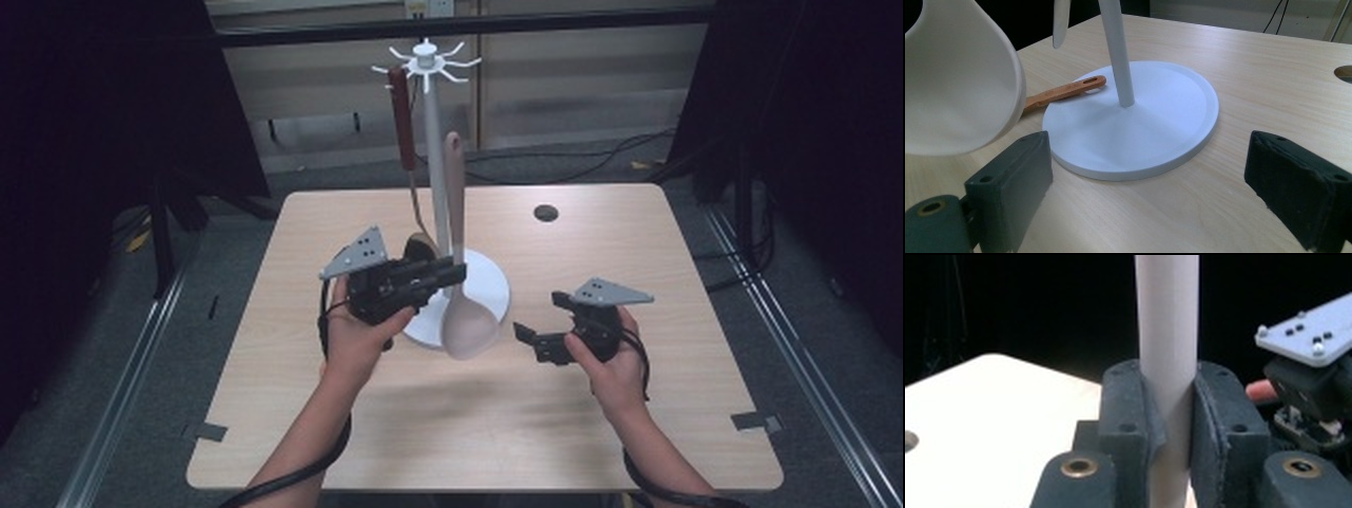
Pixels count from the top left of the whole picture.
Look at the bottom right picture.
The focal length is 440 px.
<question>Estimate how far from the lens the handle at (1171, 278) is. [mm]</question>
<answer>86 millimeters</answer>
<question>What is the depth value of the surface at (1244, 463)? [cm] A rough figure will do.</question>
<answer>8 centimeters</answer>
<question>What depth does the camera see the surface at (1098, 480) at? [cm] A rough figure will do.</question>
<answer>7 centimeters</answer>
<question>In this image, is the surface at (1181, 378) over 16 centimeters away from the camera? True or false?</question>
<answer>false</answer>
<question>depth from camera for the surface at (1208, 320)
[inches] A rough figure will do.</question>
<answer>48 inches</answer>
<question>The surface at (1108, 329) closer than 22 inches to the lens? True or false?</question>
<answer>false</answer>
